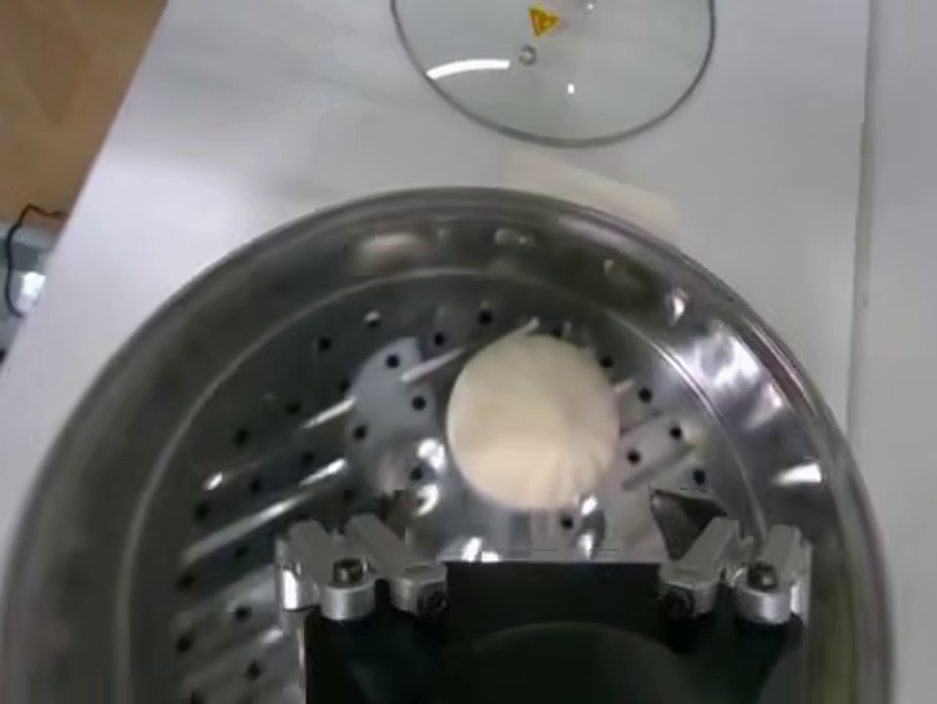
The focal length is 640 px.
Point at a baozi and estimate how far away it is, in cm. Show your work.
Pixel: (534, 425)
Endpoints: (456, 383), (615, 463)
Size in the image = √((615 - 456)² + (463 - 383)²) = 178 px
True size ≈ 7.4 cm
Distance = focal length · true size / size in the image = 640 · 7.4 / 178 = 26.6 cm
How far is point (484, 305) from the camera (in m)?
0.31
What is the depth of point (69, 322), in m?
0.43
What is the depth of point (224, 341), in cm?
25.7
